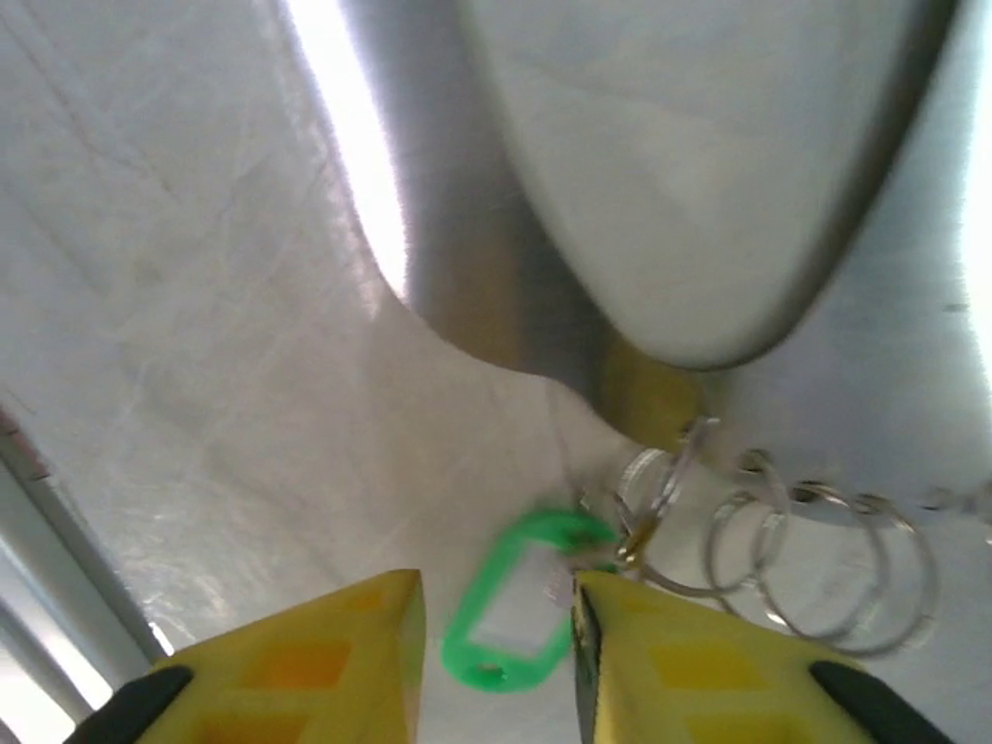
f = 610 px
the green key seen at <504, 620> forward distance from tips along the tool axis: 1.3 cm
